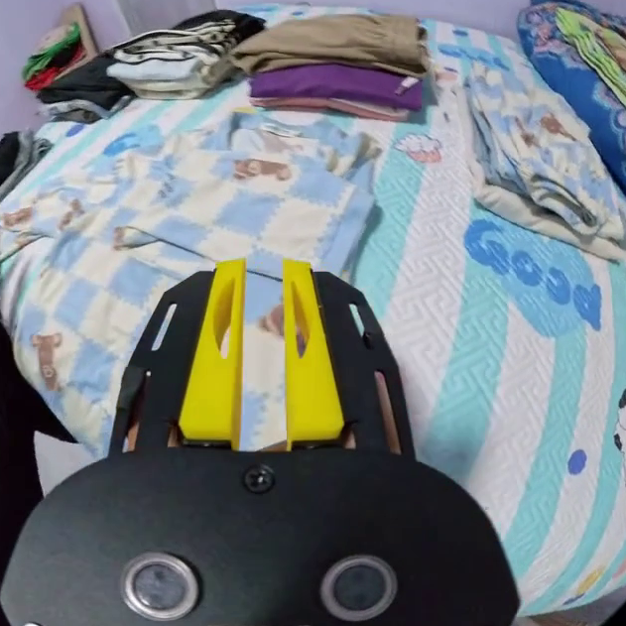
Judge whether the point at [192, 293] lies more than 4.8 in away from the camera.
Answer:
No
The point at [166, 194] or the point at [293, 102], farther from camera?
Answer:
The point at [293, 102]
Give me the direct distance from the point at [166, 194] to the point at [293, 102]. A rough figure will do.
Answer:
Approx. 11 in
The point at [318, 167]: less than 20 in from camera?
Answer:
Yes
